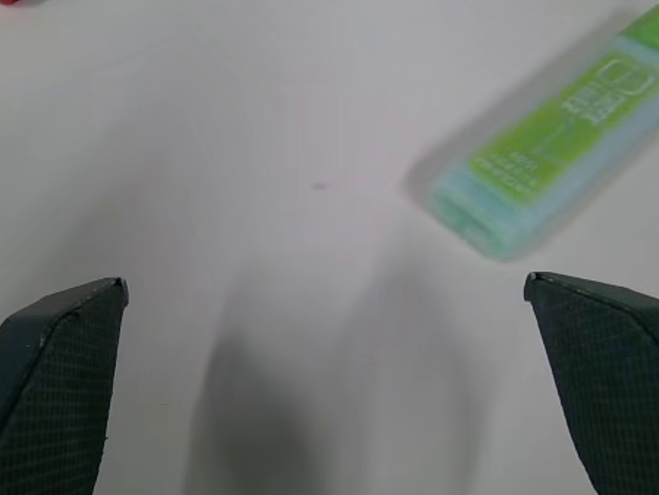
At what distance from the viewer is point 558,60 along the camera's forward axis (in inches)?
7.04

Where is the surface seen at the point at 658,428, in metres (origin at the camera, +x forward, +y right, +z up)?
(0.072, 0.039, -0.021)

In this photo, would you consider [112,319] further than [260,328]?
No

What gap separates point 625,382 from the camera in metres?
0.078

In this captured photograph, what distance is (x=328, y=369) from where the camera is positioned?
12.2 centimetres

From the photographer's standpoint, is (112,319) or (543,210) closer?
(112,319)

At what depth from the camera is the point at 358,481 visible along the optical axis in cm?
11.0

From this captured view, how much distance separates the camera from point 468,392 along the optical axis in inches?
4.72

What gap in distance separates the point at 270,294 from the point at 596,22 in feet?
0.457

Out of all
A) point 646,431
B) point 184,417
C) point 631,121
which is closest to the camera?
point 646,431

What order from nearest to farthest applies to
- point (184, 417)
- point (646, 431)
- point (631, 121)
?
point (646, 431) < point (184, 417) < point (631, 121)

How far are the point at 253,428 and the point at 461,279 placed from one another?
0.057m

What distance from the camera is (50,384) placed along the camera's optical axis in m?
0.066

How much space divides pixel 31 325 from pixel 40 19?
0.142m

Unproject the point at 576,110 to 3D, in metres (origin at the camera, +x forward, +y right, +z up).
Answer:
(0.152, 0.061, 0.034)

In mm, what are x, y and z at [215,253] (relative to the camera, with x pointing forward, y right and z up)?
(135, -27, -1)

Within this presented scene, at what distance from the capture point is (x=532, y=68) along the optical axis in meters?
0.177

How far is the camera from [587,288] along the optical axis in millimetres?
90

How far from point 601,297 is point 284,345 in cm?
6.3

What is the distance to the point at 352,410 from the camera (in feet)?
0.385

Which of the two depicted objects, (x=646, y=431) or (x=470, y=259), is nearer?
(x=646, y=431)

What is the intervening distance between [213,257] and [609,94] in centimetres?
10.9
